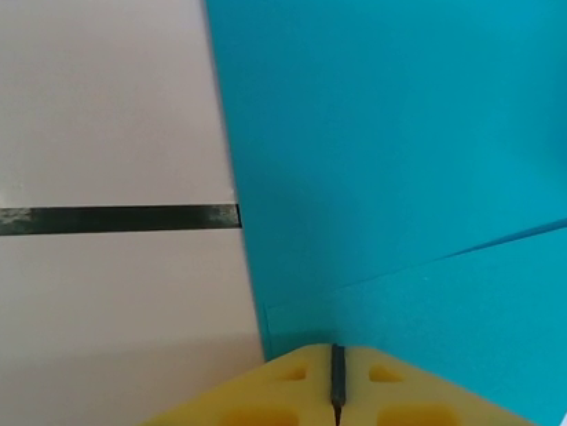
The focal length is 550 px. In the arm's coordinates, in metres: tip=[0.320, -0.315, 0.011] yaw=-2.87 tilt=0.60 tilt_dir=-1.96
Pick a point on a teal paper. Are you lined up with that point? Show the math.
Teal paper: pixel (425, 6)
Going straight down, the gripper lands at: (331, 368)
Gap right in the image: about 0.019 m
Gap up in the image: about 0.066 m
Image right, in the arm's axes = (cos(yaw), sin(yaw)) = (cos(-2.87), sin(-2.87)) = (-0.963, -0.268)
Image up, in the arm's axes = (-sin(yaw), cos(yaw)) = (0.268, -0.963)
Move = gap right * image right + gap up * image up = 0.019 * (-0.963, -0.268) + 0.066 * (0.268, -0.963) = (-0.001, -0.069) m
New position = tip + move = (0.320, -0.315) + (-0.001, -0.069) = (0.319, -0.384) m
Length of the move = sqrt((-0.001)^2 + (-0.069)^2) = 0.069 m
Lined up (within 0.02 m)? 0.069 >= 0.02, so no
